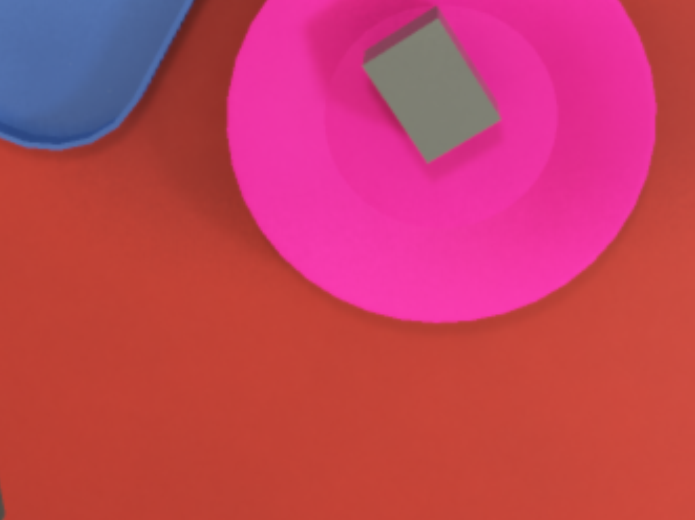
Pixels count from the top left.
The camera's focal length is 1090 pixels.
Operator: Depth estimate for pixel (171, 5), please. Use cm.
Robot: That's 42.5 cm.
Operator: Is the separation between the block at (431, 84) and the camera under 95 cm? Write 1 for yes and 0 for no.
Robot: 1
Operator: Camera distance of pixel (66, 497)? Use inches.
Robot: Roughly 21.1 in from the viewpoint.
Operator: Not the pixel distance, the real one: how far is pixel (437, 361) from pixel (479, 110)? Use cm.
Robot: Looks like 13.0 cm.
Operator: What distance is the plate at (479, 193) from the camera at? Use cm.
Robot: Estimated at 44.9 cm.
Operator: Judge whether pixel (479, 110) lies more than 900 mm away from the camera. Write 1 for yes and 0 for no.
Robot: 0
